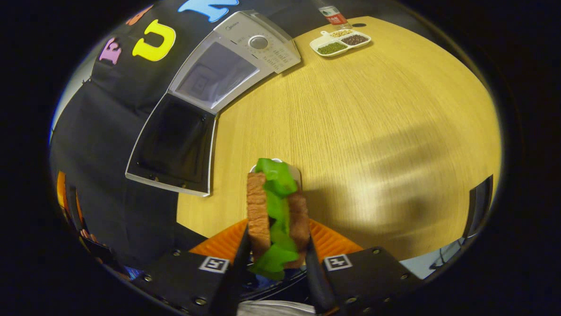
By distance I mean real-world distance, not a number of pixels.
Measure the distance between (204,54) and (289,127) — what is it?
320mm

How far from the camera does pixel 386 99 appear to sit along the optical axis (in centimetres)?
17.2

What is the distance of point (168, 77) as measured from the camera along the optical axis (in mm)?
573

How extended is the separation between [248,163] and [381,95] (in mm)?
291

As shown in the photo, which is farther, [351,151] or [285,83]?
[285,83]

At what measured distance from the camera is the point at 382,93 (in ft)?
0.582

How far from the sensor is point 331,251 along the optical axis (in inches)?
3.10

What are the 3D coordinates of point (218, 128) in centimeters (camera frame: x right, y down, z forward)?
(-21.5, -11.6, 48.5)

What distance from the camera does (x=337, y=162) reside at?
0.200 meters

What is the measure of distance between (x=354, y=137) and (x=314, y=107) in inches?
4.13

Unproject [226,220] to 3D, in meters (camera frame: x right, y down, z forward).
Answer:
(-0.122, 0.164, 0.307)

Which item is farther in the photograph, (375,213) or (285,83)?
(285,83)

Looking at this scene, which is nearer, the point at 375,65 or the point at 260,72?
the point at 375,65

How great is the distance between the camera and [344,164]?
0.192m

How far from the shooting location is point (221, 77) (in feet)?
1.240

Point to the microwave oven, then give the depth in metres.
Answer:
[234,55], 0.301 metres

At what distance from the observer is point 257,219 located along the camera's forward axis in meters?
0.106

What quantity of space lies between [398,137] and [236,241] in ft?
0.712
